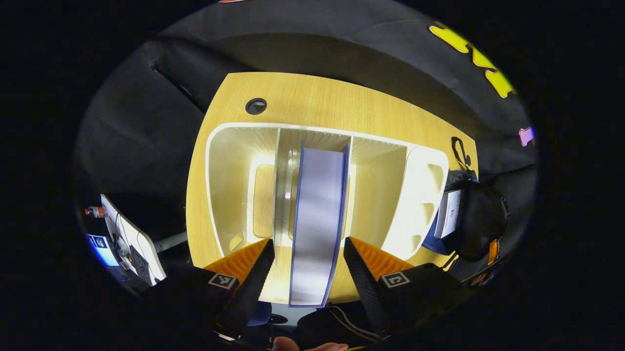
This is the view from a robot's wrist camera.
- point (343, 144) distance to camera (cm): 18.6
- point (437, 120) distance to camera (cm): 40.9
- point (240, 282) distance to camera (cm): 6.4
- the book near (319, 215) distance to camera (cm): 11.3
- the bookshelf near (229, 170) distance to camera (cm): 20.7
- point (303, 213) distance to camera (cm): 11.1
